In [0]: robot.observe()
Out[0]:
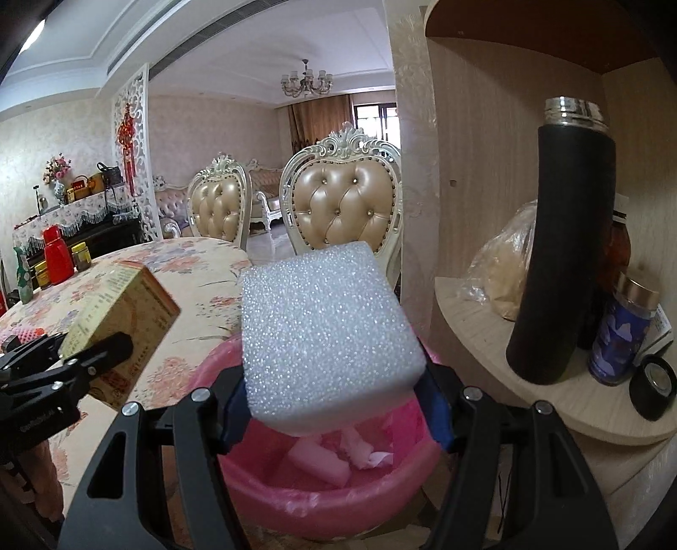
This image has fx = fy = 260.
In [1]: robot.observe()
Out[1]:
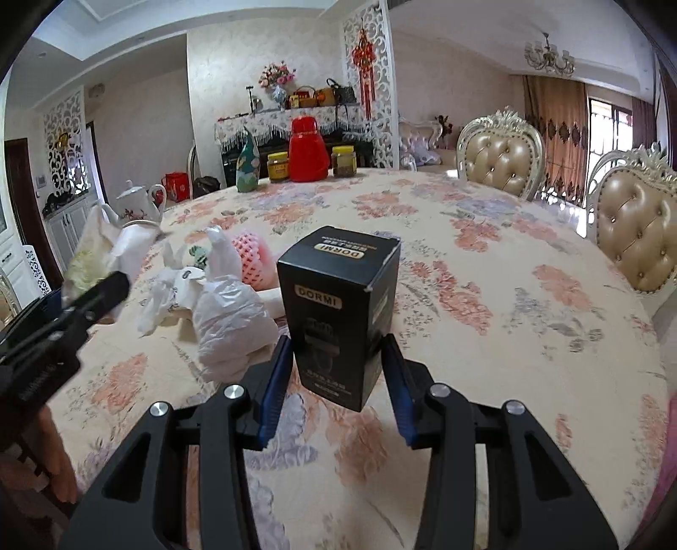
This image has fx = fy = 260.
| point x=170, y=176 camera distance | 2.30 m |
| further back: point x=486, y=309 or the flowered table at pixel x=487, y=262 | the flowered table at pixel x=487, y=262 |
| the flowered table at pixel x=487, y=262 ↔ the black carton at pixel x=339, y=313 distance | 0.33 m |
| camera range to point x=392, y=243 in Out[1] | 0.10 m |
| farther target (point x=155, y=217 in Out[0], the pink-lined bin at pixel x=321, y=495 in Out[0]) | point x=155, y=217 in Out[0] |
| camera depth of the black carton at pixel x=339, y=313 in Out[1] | 0.09 m |
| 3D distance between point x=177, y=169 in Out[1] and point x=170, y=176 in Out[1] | 0.41 m |
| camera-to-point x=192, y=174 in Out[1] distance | 2.38 m |
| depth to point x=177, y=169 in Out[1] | 2.60 m |
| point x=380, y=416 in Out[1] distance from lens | 0.17 m |
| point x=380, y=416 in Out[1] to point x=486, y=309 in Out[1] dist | 0.17 m |
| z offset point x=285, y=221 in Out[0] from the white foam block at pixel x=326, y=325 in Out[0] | 0.97 m |
